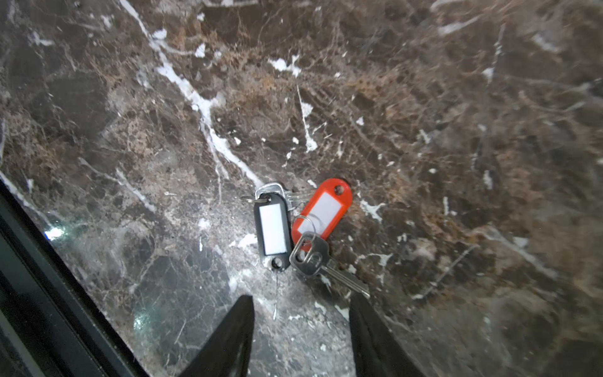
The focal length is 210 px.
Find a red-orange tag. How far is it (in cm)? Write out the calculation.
Pixel: (329, 203)
Edge pixels: (307, 203), (336, 224)
Span in the image = √((336 - 307)² + (224 - 203)²) = 36 px
Real span ≈ 2.2 cm
Distance from the camera = focal length · real span / span in the image = 210 · 2.2 / 36 = 12.8 cm
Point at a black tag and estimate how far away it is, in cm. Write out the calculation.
Pixel: (273, 229)
Edge pixels: (257, 234), (290, 229)
Span in the image = √((290 - 257)² + (234 - 229)²) = 33 px
Real span ≈ 2.2 cm
Distance from the camera = focal length · real span / span in the image = 210 · 2.2 / 33 = 14.0 cm
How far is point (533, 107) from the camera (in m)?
0.121
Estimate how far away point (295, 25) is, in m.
0.147
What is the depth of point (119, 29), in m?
0.172
